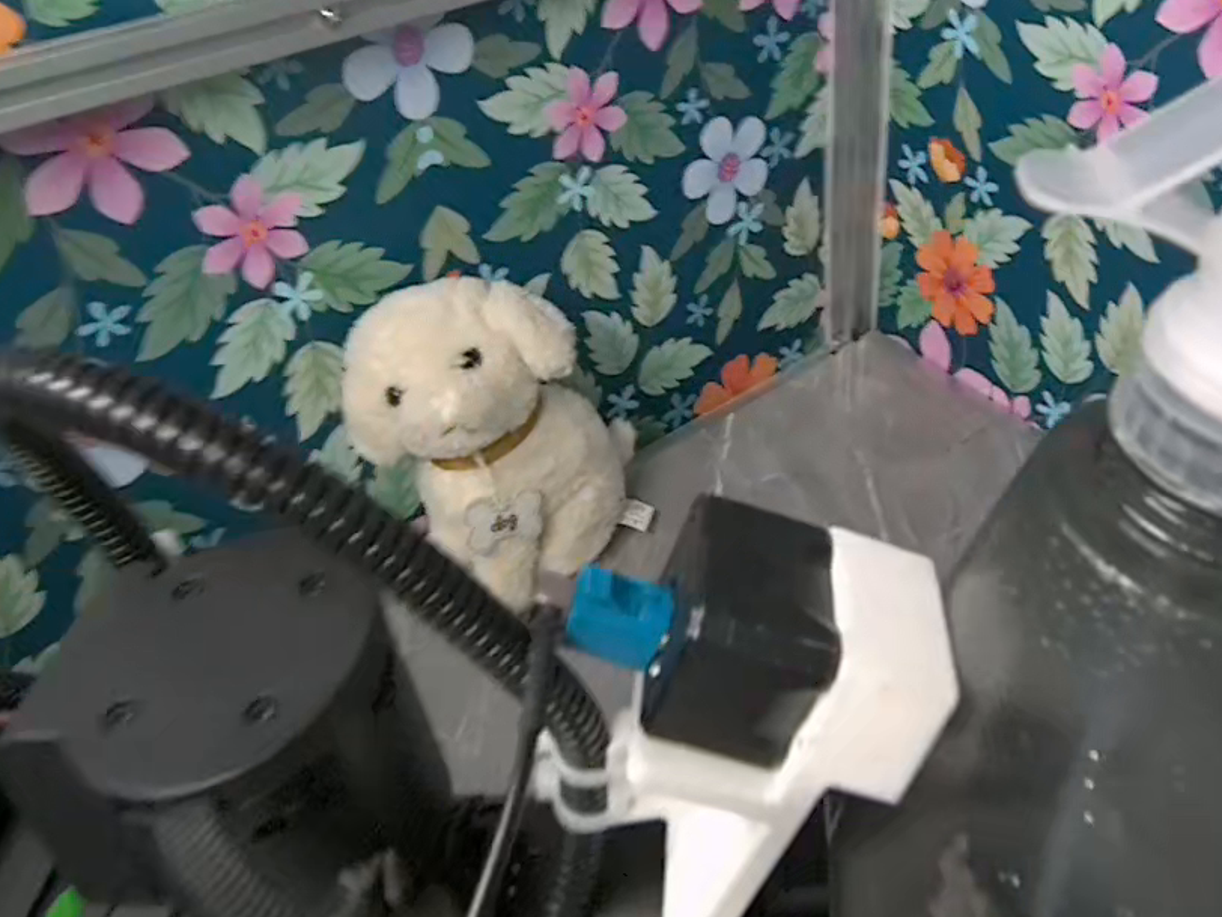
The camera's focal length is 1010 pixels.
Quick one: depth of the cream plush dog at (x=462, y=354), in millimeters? 645 millimeters
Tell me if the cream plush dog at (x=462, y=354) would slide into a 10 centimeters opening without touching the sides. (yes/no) No
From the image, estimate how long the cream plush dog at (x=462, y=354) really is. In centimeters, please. 22.6 centimeters
